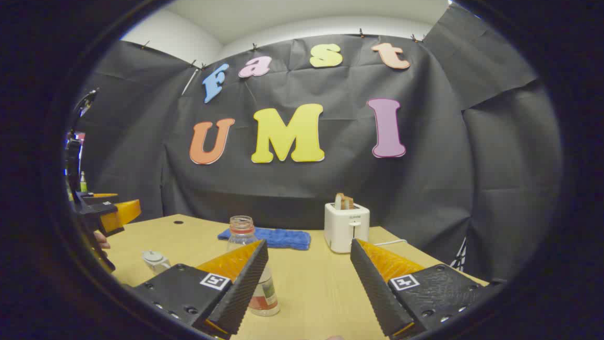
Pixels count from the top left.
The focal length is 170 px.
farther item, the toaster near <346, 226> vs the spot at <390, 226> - the spot at <390, 226>
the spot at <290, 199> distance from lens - 30 inches
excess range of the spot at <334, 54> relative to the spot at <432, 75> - 10 inches
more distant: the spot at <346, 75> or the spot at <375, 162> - the spot at <346, 75>
